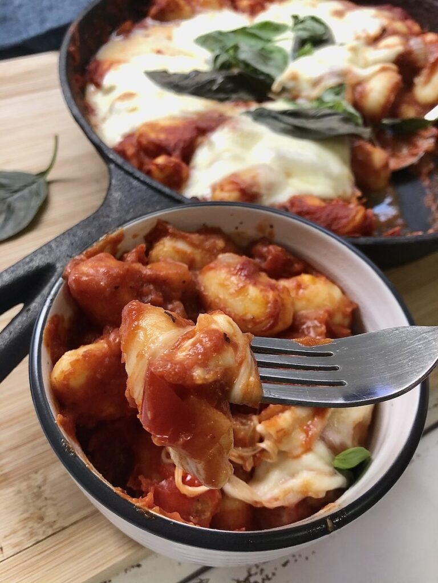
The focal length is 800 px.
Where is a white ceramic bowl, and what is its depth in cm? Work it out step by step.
Position in the image: (386, 423)
Edge pixels: (146, 546), (357, 251)
Apparent span = sqrt((357 - 146)^2 + (546 - 251)^2) = 363 px
Real span: about 12.3 cm
Distance from the camera = focal length * real span / apparent span = 800 * 12.3 / 363 = 27.1 cm
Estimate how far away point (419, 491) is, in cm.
32.9
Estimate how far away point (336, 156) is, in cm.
43.5
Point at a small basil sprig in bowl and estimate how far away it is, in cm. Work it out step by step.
Position in the image: (352, 463)
Edge pixels: (339, 472), (368, 450)
Apparent span = sqrt((368 - 339)^2 + (472 - 450)^2) = 36 px
Real span: about 1.3 cm
Distance from the camera = focal length * real span / apparent span = 800 * 1.3 / 36 = 28.9 cm
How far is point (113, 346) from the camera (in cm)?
28.9
